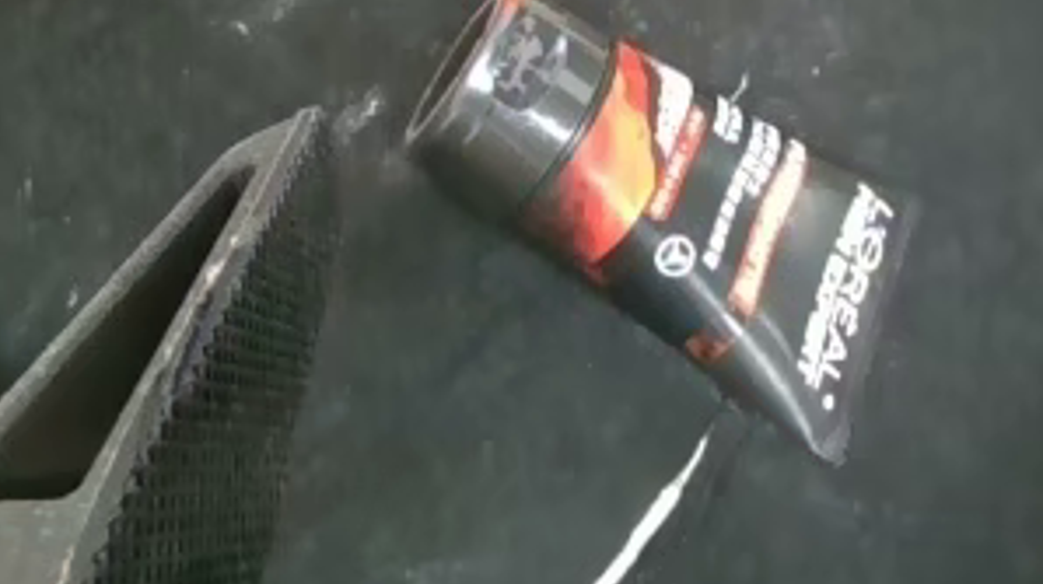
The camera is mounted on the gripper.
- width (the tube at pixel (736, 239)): 0.054 m
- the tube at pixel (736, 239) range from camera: 0.263 m
